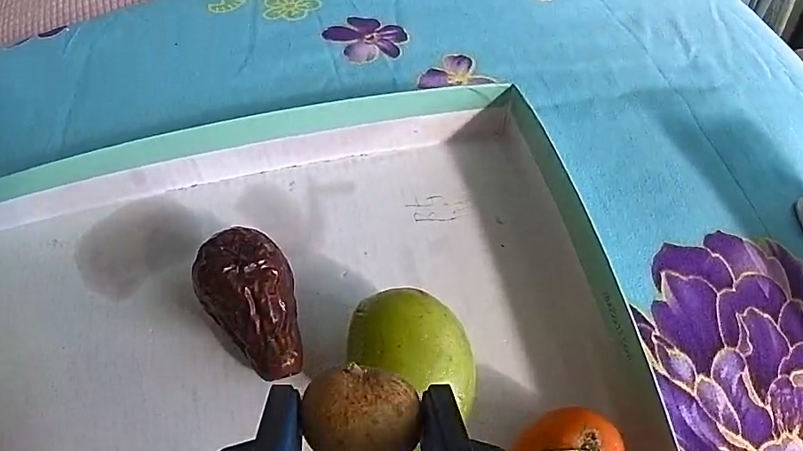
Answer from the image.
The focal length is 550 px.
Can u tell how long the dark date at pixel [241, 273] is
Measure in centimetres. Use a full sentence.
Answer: The object referred to as the dark date at pixel [241, 273] is roughly 5.4 centimetres long.
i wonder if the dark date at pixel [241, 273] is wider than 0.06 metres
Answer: No
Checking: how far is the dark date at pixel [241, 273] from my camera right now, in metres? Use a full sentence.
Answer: The estimated depth of the dark date at pixel [241, 273] from the camera is 0.177 metres.
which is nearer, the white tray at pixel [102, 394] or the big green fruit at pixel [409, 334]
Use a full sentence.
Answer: Between the white tray at pixel [102, 394] and the big green fruit at pixel [409, 334], the one more in the foreground is the big green fruit.
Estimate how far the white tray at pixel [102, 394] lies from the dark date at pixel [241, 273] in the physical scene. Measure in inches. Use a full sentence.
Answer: Between the dark date at pixel [241, 273] and the white tray at pixel [102, 394], the distance is 2.9 inches.
